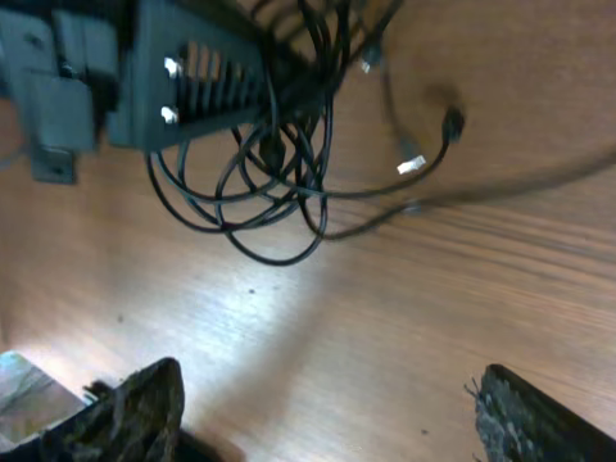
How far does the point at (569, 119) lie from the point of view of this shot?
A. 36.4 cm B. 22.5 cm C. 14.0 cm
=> B
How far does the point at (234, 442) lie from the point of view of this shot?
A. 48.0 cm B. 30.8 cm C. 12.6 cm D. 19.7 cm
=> A
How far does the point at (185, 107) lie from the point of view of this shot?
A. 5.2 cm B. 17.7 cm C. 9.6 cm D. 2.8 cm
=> B
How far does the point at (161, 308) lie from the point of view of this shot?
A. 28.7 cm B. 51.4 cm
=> B
